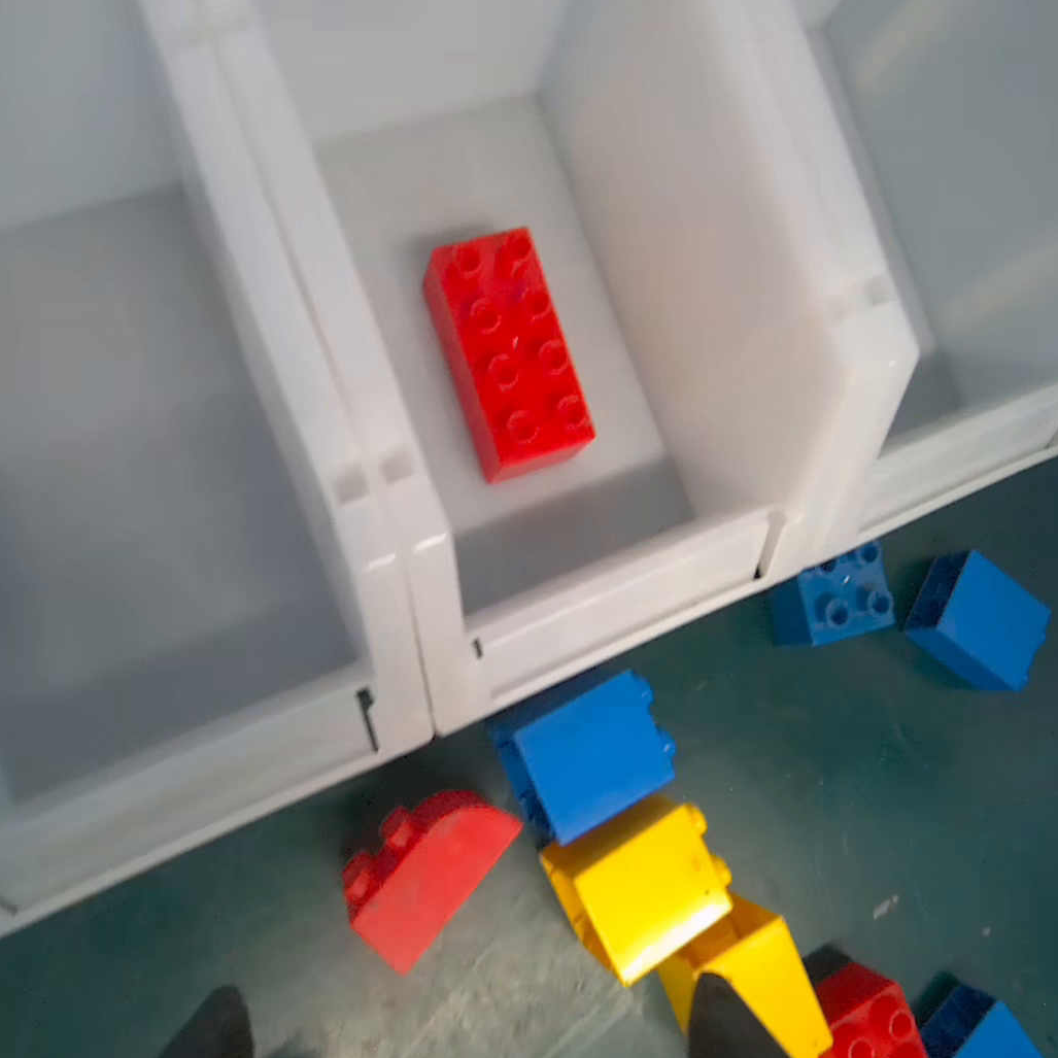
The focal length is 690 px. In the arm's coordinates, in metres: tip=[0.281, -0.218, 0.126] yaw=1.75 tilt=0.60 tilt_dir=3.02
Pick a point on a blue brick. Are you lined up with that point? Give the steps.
Blue brick: at (975, 620)
Spot straight below the gripper: (391, 829)
Gap right in the picture ≈ 0.201 m
Gap up in the picture ≈ 0.054 m
Picture right, in the arm's axes = (cos(yaw), sin(yaw)) = (cos(1.75), sin(1.75)) = (-0.178, 0.984)
Picture up, in the arm's axes = (-sin(yaw), cos(yaw)) = (-0.984, -0.178)
Move = gap right × picture right + gap up × picture up = 0.201 × (-0.178, 0.984) + 0.054 × (-0.984, -0.178) = (-0.089, 0.188) m
Goal = tip + move = (0.281, -0.218) + (-0.089, 0.188) = (0.192, -0.030) m
Distance to move = √((-0.089)² + 0.188²) = 0.208 m
Lined up (within 0.02 m)? 0.208 ≥ 0.02, so no
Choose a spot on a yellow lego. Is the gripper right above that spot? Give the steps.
Yellow lego: at (638, 878)
Spot straight below the gripper: (391, 829)
Gap right in the picture ≈ 0.067 m
Gap up in the picture ≈ -0.014 m
Picture right, in the arm's axes = (cos(yaw), sin(yaw)) = (cos(1.75), sin(1.75)) = (-0.178, 0.984)
Picture up, in the arm's axes = (-sin(yaw), cos(yaw)) = (-0.984, -0.178)
Move = gap right × picture right + gap up × picture up = 0.067 × (-0.178, 0.984) + (-0.014) × (-0.984, -0.178) = (0.002, 0.068) m
Goal = tip + move = (0.281, -0.218) + (0.002, 0.068) = (0.283, -0.150) m
Distance to move = √(0.002² + 0.068²) = 0.068 m
Lined up (within 0.02 m)? 0.068 ≥ 0.02, so no
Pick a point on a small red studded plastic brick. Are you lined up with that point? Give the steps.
Small red studded plastic brick: at (487, 295)
Spot straight below the gripper: (391, 829)
Gap right in the picture ≈ 0.027 m
Gap up in the picture ≈ 0.142 m
Picture right, in the arm's axes = (cos(yaw), sin(yaw)) = (cos(1.75), sin(1.75)) = (-0.178, 0.984)
Picture up, in the arm's axes = (-sin(yaw), cos(yaw)) = (-0.984, -0.178)
Move = gap right × picture right + gap up × picture up = 0.027 × (-0.178, 0.984) + 0.142 × (-0.984, -0.178) = (-0.145, 0.001) m
Goal = tip + move = (0.281, -0.218) + (-0.145, 0.001) = (0.136, -0.217) m
Distance to move = √((-0.145)² + 0.001²) = 0.145 m
Lined up (within 0.02 m)? 0.145 ≥ 0.02, so no
